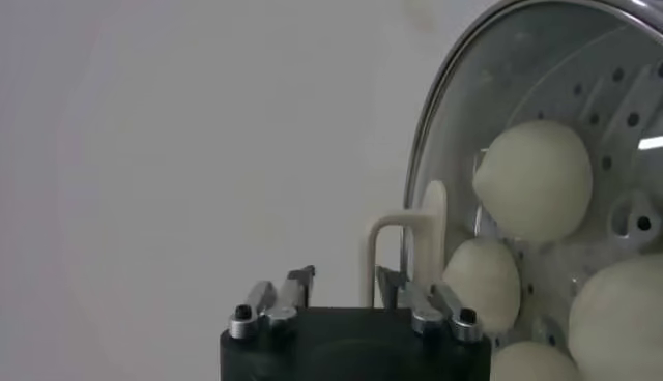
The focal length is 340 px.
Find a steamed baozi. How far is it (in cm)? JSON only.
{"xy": [534, 178], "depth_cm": 19.7}
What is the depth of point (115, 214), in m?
0.510
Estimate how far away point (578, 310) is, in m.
0.153
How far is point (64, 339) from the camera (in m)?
0.510
